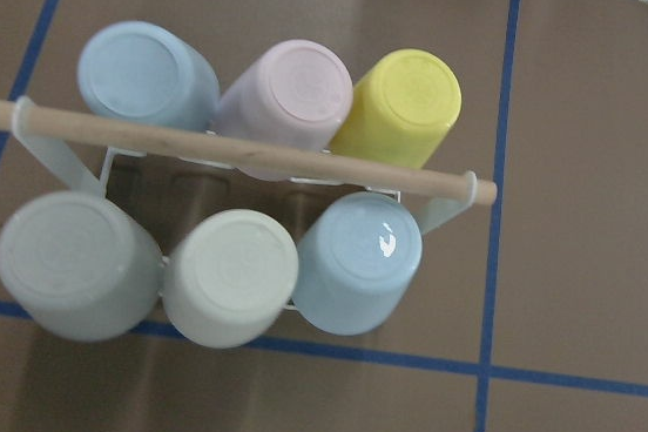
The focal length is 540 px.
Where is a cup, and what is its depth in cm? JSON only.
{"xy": [81, 264], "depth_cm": 25.6}
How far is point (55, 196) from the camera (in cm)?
26.1
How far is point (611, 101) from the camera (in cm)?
53.7
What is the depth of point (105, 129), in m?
0.252
